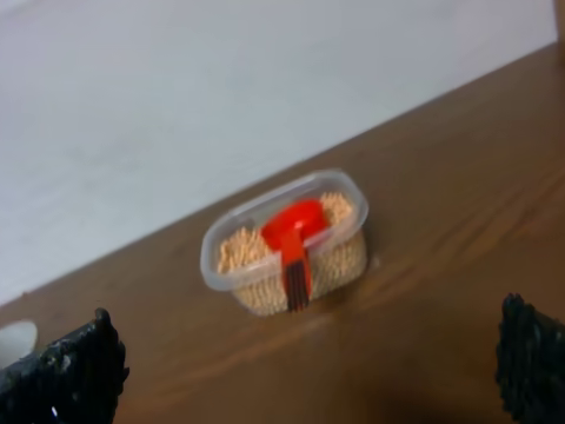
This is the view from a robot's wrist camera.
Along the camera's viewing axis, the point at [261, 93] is 572 millimeters out.
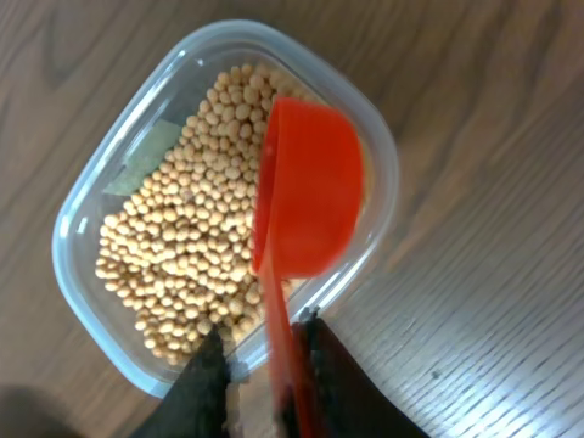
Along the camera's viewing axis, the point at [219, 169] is 192 millimeters out.
